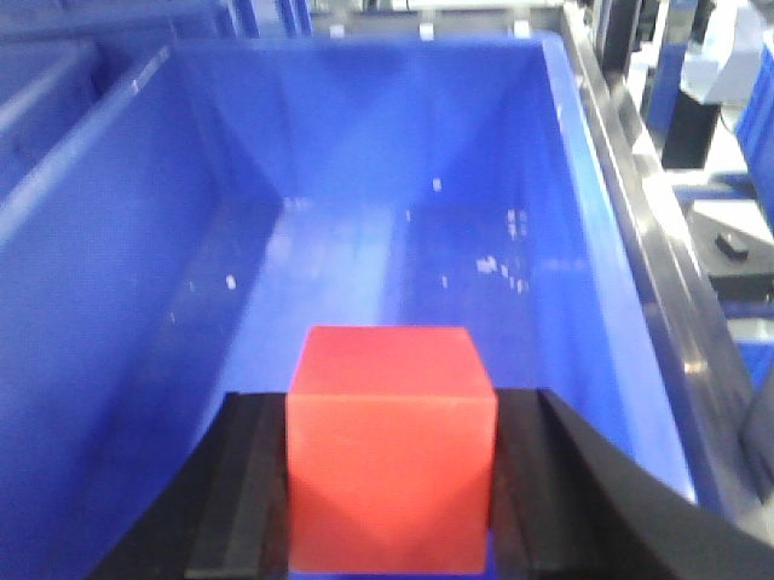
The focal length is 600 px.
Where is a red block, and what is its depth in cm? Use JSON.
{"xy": [393, 405], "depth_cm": 10.2}
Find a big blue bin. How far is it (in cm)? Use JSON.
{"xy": [256, 192], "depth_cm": 63.4}
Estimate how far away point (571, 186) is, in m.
0.359
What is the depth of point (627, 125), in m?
0.746
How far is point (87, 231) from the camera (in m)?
0.415
